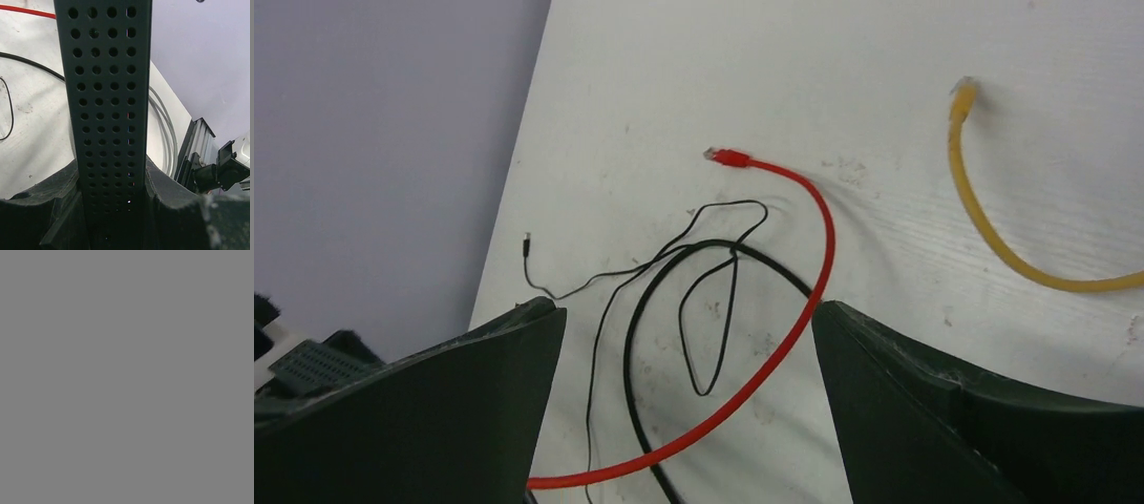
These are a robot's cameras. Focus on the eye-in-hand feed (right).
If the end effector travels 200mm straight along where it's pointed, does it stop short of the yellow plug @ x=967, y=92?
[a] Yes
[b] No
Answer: [b]
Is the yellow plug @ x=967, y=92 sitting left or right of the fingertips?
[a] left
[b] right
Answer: [b]
